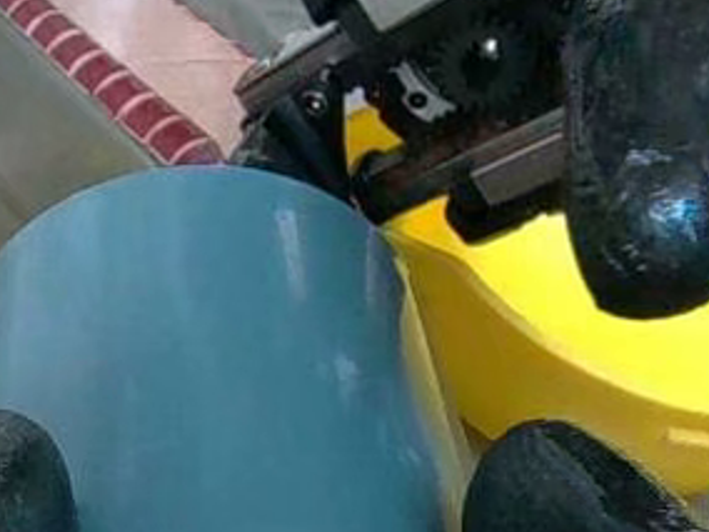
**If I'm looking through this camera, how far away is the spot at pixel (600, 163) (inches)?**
Measured from the camera, the spot at pixel (600, 163) is 4.0 in away.

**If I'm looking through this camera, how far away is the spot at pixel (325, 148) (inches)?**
Measured from the camera, the spot at pixel (325, 148) is 7.4 in away.

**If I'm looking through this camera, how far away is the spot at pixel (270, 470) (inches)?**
Measured from the camera, the spot at pixel (270, 470) is 4.1 in away.

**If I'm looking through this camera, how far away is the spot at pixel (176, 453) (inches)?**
Measured from the camera, the spot at pixel (176, 453) is 4.2 in away.

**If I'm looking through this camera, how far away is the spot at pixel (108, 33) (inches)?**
Measured from the camera, the spot at pixel (108, 33) is 16.6 in away.

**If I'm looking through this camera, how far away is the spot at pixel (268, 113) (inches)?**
Measured from the camera, the spot at pixel (268, 113) is 7.4 in away.

